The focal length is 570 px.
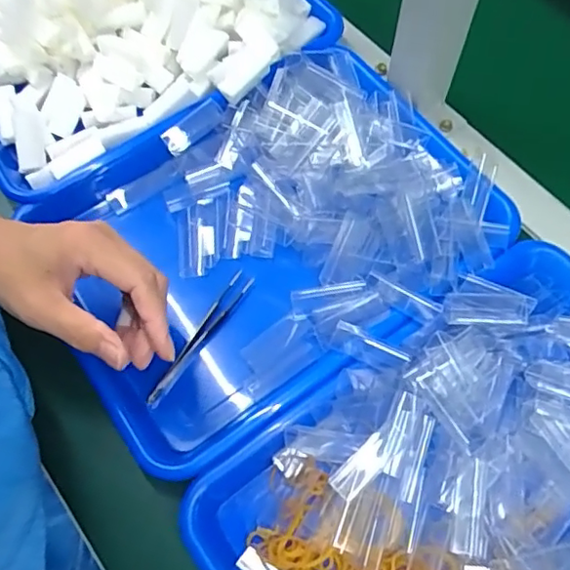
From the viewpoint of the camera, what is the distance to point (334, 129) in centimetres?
44.0

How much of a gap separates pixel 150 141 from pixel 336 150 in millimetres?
152

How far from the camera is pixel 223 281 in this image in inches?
17.39

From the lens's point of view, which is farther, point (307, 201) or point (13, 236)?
point (307, 201)

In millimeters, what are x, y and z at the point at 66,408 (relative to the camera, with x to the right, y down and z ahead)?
(-154, 87, 405)

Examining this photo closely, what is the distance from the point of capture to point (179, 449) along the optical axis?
14.78 inches

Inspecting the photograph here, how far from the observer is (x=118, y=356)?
1.056 ft

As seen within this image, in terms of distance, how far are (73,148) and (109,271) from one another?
190 millimetres

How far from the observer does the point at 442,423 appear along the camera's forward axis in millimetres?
371

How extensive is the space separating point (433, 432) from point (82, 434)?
0.240 m

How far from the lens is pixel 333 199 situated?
1.400 feet

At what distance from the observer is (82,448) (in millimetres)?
397

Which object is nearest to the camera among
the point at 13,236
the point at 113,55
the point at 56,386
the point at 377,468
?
the point at 13,236

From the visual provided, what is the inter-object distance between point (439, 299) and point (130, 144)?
10.69 inches

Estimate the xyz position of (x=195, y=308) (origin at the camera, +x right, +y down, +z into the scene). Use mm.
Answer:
(-68, 18, 437)

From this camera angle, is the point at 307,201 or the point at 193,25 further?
the point at 193,25

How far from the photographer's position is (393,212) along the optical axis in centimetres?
41.8

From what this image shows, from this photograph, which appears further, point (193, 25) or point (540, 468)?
point (193, 25)

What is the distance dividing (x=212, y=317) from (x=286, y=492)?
0.133 m

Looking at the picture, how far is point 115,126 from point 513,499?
40.1cm

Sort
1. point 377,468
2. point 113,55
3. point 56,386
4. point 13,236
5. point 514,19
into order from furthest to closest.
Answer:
point 514,19 > point 113,55 > point 56,386 > point 377,468 > point 13,236

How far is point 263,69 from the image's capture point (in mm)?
477

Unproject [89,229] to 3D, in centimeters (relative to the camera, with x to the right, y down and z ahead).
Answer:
(-11.3, -3.2, 33.2)
